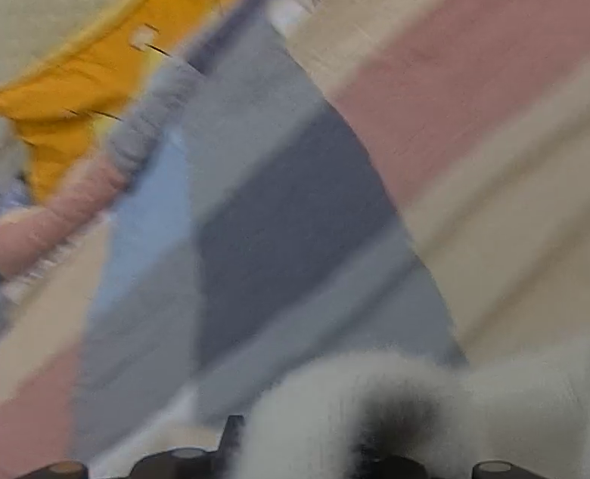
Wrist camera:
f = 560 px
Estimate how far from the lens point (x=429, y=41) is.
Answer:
Approximately 40.3 cm
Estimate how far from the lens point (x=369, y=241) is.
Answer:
Approximately 31.1 cm
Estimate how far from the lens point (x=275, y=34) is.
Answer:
Approximately 62.1 cm
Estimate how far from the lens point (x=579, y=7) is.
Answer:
Approximately 30.5 cm
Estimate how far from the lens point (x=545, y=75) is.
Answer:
Approximately 28.8 cm
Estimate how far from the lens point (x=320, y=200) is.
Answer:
Approximately 37.7 cm
